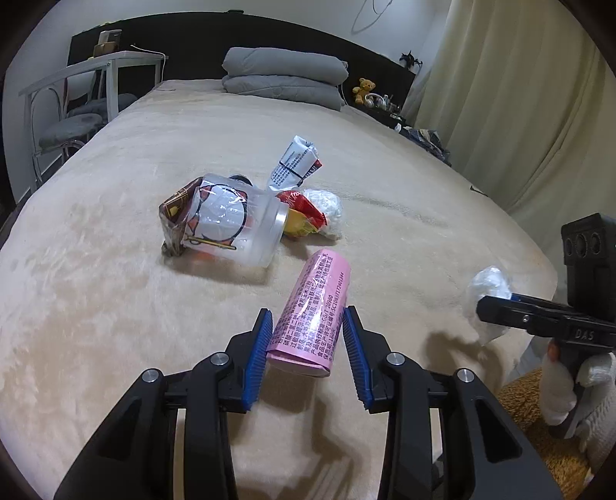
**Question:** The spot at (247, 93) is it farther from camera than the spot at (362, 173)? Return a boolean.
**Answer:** True

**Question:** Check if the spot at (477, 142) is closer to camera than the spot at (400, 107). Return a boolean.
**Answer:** True

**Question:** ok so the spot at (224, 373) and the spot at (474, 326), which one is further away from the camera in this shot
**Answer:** The spot at (474, 326).

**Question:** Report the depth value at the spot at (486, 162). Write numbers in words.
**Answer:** Forty-six inches.

